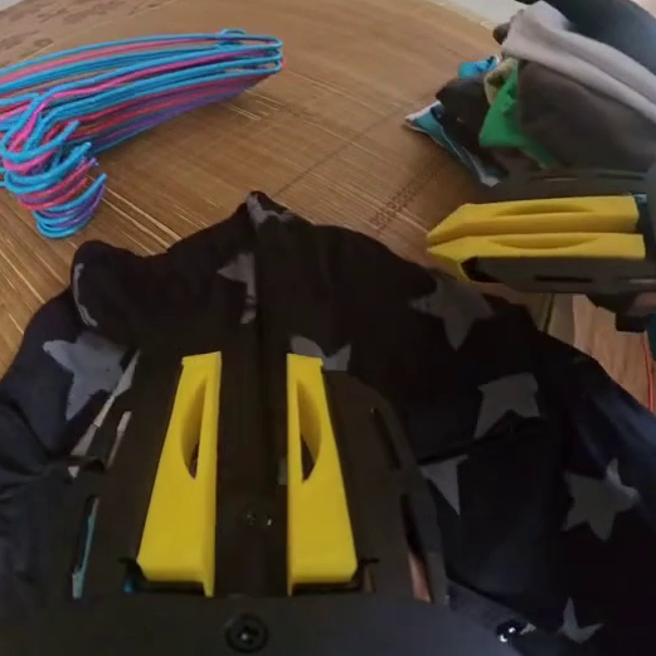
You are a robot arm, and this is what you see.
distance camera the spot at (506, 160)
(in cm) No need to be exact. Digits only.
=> 36
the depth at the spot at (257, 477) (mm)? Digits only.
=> 210
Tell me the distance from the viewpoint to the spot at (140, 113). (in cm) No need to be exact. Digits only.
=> 33
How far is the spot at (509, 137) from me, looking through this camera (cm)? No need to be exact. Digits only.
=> 33
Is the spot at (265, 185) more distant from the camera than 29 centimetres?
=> yes
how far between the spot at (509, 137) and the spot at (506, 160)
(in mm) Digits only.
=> 34
